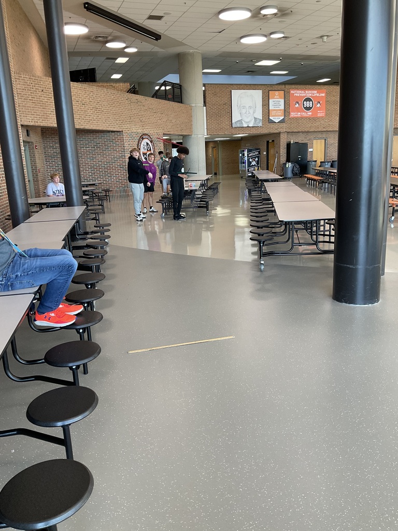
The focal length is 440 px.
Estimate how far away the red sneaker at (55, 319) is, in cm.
313.5
